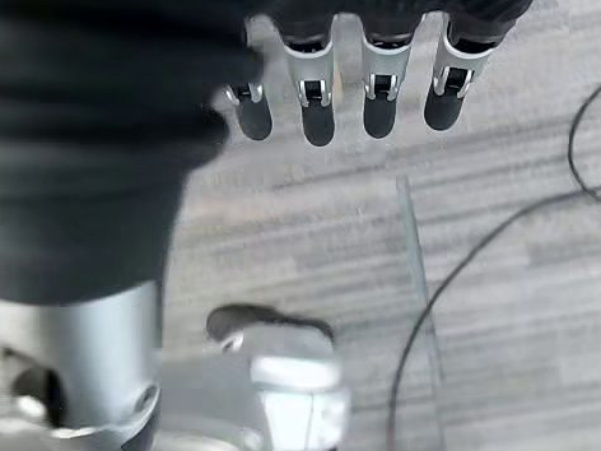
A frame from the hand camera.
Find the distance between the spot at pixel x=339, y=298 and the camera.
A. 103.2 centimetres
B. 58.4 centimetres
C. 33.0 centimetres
B
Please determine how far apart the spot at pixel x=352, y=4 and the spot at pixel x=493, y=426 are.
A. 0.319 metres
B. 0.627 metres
B
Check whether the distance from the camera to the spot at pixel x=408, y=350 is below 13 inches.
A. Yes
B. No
B
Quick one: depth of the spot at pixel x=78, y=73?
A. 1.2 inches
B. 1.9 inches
B
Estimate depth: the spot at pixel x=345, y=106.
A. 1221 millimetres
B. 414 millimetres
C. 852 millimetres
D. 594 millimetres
D
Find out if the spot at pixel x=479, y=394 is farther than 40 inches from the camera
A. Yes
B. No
B
